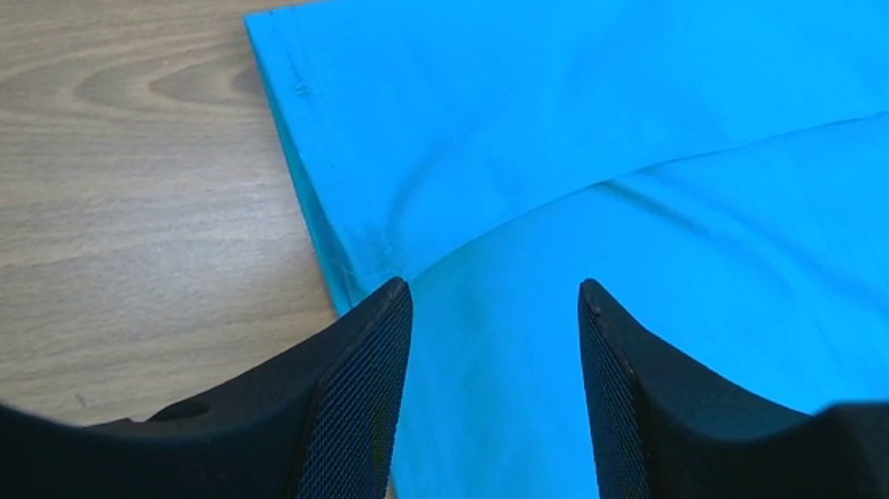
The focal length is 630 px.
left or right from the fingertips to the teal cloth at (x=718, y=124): right
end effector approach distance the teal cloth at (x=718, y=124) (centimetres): 13
